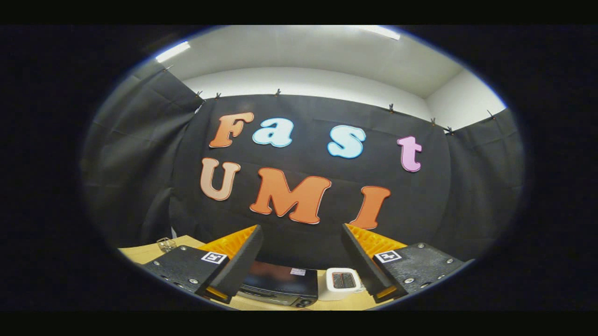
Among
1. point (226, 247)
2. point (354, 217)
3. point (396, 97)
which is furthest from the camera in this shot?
point (396, 97)

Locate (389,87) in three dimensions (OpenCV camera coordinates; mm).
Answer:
(1069, -1222, 1368)

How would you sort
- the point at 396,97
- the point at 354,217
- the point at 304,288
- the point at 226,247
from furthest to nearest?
the point at 396,97, the point at 354,217, the point at 304,288, the point at 226,247

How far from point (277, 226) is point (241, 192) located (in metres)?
0.30

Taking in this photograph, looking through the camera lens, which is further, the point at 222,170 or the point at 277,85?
the point at 277,85

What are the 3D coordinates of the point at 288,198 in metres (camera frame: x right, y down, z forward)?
(-0.080, 0.147, 0.792)

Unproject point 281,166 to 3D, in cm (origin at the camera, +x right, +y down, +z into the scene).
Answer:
(-11.8, -4.9, 82.4)

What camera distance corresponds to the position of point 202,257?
64 mm

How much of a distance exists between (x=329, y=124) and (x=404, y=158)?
20.25 inches

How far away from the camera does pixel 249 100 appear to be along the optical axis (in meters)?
0.93

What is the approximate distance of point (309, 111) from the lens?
86.6cm

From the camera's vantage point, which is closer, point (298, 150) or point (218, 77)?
point (298, 150)

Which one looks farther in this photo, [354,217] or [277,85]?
[277,85]

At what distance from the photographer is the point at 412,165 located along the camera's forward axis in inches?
30.26

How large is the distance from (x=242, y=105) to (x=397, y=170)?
3.706 ft

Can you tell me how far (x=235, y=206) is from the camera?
81.9 cm

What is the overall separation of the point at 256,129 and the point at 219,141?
276 millimetres

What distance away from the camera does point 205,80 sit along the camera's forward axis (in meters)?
1.49

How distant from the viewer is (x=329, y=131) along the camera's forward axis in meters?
0.83

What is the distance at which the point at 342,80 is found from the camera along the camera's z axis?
1387 millimetres

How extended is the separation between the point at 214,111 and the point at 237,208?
85.1cm

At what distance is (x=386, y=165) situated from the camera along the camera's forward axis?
2.560 feet

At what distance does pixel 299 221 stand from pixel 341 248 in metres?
0.29
